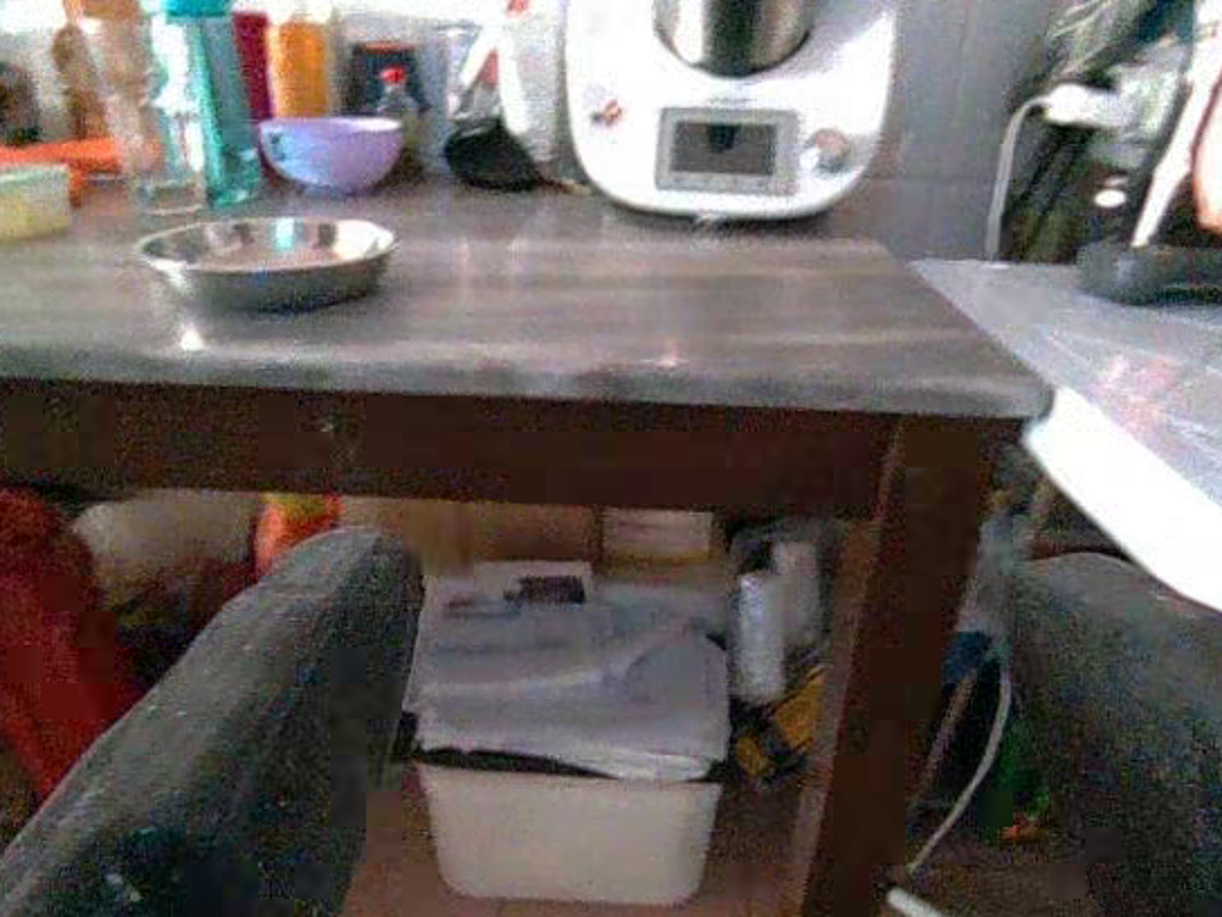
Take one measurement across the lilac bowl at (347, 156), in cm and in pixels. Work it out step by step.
True size: about 12.4 cm
Edges: (266, 156), (398, 156)
Size in pixels = 398 - 266 = 132 px
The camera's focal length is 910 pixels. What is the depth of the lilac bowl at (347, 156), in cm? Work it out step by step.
Depth = focal length * true size / size in pixels = 910 * 12.4 / 132 = 85.5 cm
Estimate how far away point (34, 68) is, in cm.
94.0
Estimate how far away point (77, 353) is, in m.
0.475
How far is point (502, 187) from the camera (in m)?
0.951
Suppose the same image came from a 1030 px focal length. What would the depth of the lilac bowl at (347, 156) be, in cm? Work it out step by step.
Depth = focal length * true size / size in pixels = 1030 * 12.4 / 132 = 96.8 cm
